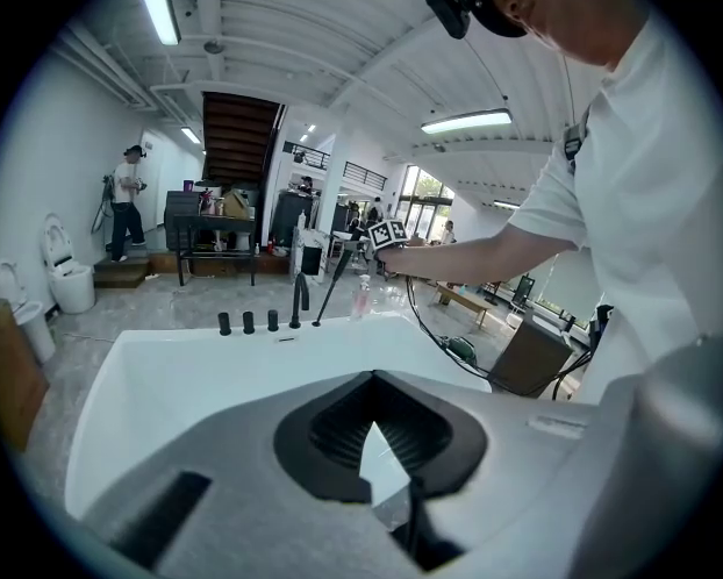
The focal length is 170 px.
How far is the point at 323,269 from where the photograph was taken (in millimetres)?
2659

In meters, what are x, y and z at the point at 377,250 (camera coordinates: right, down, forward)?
(0.044, -0.111, 0.488)

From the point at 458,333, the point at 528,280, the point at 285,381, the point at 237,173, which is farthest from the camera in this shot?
the point at 528,280

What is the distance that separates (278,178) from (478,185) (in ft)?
15.892

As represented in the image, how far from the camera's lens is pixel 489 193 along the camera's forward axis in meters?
3.520

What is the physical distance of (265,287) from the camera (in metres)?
2.241

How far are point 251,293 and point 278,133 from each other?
277.1cm

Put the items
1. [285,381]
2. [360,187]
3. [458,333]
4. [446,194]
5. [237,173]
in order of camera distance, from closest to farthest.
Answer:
[285,381] → [458,333] → [237,173] → [446,194] → [360,187]

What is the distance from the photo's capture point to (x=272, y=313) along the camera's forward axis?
2.298 ft

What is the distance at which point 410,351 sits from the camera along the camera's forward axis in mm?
843

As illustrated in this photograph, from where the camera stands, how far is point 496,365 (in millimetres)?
1218

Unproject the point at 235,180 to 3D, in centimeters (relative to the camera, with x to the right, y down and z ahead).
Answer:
(-292.4, -249.8, 317.7)

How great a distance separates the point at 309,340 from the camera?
77.8cm

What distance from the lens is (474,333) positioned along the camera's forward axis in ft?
8.108

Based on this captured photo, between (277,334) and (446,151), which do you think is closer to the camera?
(277,334)

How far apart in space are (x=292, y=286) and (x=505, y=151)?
372.5cm

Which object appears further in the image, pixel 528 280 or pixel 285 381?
pixel 528 280

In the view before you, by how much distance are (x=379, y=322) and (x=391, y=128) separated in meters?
3.457

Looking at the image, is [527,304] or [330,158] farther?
[527,304]

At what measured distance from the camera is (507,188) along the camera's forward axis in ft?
10.249

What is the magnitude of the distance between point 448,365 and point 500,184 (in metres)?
4.632

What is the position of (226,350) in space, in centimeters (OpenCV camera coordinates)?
(-53.2, 24.0, 57.6)

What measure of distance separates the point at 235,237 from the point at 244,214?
0.528 m
